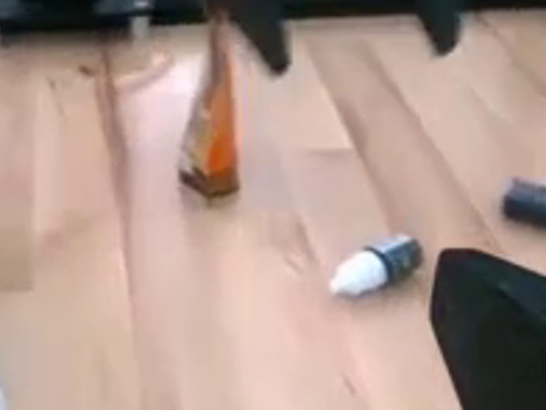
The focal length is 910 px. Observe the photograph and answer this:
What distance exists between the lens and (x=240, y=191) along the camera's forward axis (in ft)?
1.618

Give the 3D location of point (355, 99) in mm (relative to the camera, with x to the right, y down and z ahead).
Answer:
(48, -66, 580)

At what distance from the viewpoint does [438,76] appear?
61.1 centimetres

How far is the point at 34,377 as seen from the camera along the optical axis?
376mm

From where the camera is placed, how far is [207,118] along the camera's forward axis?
0.455 metres

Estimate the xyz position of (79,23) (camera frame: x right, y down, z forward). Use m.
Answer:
(-0.136, -0.127, 0.616)

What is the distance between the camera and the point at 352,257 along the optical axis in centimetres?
44.1

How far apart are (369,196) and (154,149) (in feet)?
0.396

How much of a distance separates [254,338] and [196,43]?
0.276 metres

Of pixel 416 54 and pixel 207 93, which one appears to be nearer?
pixel 207 93

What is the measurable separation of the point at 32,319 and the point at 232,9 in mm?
188

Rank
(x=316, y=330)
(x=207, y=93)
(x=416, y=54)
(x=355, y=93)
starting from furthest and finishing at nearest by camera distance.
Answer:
(x=416, y=54) > (x=355, y=93) > (x=207, y=93) > (x=316, y=330)

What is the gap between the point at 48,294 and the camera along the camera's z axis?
417mm

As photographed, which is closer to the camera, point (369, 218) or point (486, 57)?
point (369, 218)

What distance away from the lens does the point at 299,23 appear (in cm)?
65.7

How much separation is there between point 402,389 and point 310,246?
0.092 m

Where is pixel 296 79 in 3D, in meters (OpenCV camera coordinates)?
(0.013, -0.081, 0.594)

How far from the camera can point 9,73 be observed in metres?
0.573

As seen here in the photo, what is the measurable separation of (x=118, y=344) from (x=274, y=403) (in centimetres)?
7.1

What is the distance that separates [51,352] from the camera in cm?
38.9

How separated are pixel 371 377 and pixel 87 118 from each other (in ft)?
0.784

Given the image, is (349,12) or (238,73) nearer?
(238,73)

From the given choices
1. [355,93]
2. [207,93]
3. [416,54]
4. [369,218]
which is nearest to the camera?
[207,93]
